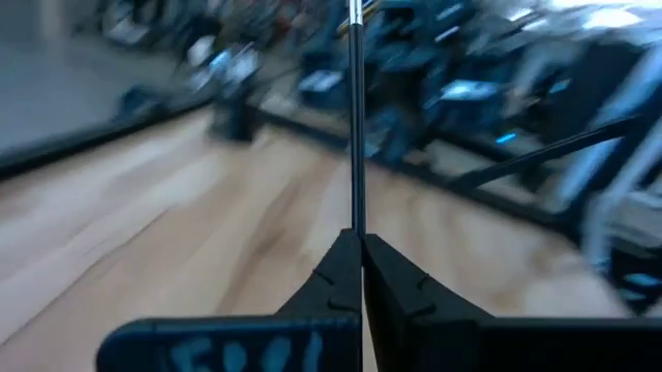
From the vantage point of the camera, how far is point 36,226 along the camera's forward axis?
0.878 feet

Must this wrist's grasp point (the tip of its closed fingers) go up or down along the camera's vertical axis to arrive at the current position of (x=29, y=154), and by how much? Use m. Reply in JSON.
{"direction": "up", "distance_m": 0.053}

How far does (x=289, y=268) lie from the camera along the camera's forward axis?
0.320m

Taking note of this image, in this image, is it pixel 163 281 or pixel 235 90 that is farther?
pixel 235 90

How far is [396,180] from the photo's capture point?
0.608 meters

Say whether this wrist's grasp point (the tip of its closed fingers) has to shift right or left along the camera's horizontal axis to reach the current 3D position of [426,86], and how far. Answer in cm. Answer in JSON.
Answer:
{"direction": "right", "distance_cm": 7.5}

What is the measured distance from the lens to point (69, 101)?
217.9 cm

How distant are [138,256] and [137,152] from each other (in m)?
0.189

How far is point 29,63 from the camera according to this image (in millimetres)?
2530

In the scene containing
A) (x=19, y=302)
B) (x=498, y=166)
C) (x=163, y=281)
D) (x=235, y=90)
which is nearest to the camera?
(x=19, y=302)

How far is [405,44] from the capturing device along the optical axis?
0.317 metres

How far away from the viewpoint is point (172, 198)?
35.4 centimetres

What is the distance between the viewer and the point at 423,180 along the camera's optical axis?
0.633 m

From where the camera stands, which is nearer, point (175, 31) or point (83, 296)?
point (83, 296)

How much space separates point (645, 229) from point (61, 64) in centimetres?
360.5

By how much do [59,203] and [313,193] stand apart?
0.276m

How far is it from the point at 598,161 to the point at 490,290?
375 millimetres

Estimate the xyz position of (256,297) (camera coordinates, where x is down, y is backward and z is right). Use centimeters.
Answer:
(8.9, -27.6, -6.4)

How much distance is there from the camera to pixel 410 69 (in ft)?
1.028

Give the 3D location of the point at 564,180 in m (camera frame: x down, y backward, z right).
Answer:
(-0.017, -0.636, 0.442)

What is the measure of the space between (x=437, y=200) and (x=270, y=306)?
0.394 m

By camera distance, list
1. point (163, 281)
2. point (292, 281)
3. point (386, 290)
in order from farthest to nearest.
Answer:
1. point (292, 281)
2. point (163, 281)
3. point (386, 290)

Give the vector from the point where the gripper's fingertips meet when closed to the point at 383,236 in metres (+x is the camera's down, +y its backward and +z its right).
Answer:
(0.040, -0.314, 0.052)

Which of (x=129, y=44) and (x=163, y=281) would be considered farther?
(x=129, y=44)

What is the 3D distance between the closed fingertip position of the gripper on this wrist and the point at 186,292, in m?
0.203

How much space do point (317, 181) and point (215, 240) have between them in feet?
0.683

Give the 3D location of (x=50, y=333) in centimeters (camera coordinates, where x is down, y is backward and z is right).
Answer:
(8.7, -20.0, -17.1)
